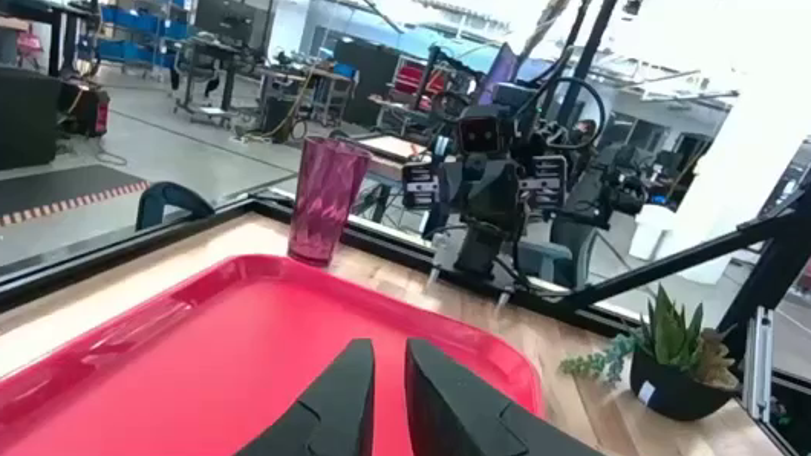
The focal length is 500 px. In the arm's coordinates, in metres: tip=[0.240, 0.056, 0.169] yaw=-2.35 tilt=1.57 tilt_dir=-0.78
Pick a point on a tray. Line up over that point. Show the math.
Tray: at (178, 380)
Where the gripper would land: below the picture
Offset right in the picture ≈ -0.098 m
Offset up in the picture ≈ 0.226 m
Picture right, in the arm's axes = (cos(yaw), sin(yaw)) = (cos(-2.35), sin(-2.35)) = (-0.703, -0.711)
Picture up, in the arm's axes = (-sin(yaw), cos(yaw)) = (0.711, -0.703)
Move = offset right × picture right + offset up × picture up = -0.098 × (-0.703, -0.711) + 0.226 × (0.711, -0.703) = (0.230, -0.089) m
Goal = tip + move = (0.240, 0.056) + (0.230, -0.089) = (0.470, -0.033) m
Distance to move = √(0.230² + (-0.089)²) = 0.247 m
Lined up already (within 0.02 m)? 0.247 ≥ 0.02, so no
